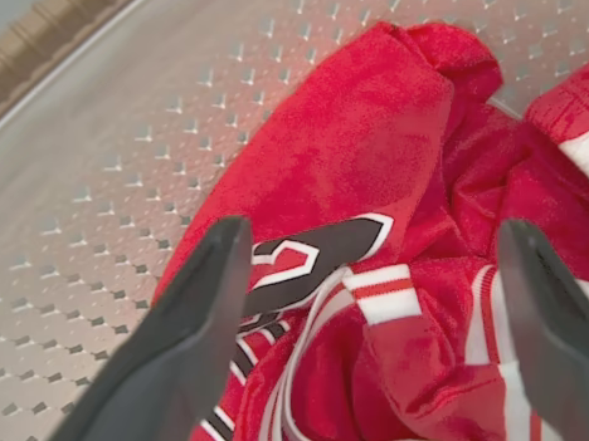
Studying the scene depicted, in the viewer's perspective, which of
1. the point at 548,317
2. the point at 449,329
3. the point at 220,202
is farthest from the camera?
the point at 220,202

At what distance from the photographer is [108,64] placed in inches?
5.99

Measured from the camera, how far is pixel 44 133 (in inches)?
6.03

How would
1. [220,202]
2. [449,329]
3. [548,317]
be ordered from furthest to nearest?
1. [220,202]
2. [449,329]
3. [548,317]

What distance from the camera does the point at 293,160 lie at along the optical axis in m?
0.213

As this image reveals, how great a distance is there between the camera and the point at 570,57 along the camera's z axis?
0.212 meters

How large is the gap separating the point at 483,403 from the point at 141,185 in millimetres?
125

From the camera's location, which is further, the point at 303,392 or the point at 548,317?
the point at 303,392

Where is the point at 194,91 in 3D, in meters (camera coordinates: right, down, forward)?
(-0.029, -0.038, 0.184)

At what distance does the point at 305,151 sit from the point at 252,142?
20mm

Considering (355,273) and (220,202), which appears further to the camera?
(220,202)

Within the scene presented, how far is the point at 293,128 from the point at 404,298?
2.79 inches

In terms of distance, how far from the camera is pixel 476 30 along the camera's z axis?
228 mm

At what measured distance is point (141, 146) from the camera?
18.4cm

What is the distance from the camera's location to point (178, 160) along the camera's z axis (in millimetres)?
203

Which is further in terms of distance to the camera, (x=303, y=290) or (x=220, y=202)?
(x=220, y=202)

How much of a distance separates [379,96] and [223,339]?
0.466ft

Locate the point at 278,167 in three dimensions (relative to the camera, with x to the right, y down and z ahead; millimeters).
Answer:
(-5, -18, 214)

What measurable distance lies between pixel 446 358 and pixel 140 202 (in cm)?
10.7

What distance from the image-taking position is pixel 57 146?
15.8cm

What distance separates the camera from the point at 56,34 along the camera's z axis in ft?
0.452

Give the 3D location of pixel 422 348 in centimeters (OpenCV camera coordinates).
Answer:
(3.9, 3.9, 18.6)

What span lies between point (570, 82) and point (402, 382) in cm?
10.9
